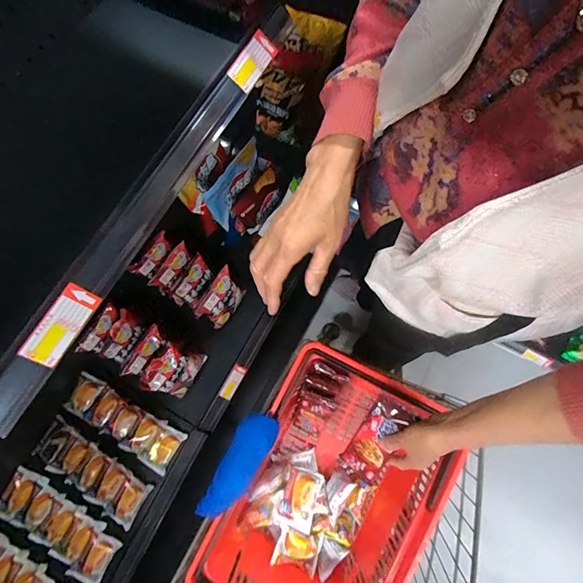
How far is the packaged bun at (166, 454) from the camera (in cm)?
85.6
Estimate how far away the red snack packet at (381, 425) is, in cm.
57.5
